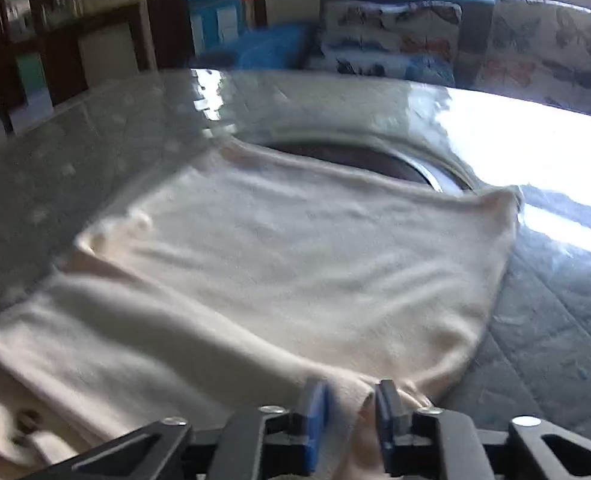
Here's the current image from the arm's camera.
farther item, the spot at column 338, row 251 vs the spot at column 584, row 24: the spot at column 584, row 24
the spot at column 58, row 17 z distance from camera: 244 centimetres
further back: the spot at column 535, row 136 or the spot at column 147, row 3: the spot at column 147, row 3
camera-to-spot at column 555, row 100 distance: 142 centimetres
point-to-point distance the spot at column 147, row 3–the spot at column 555, row 100: 235 centimetres
the spot at column 570, row 108 depth: 140 centimetres
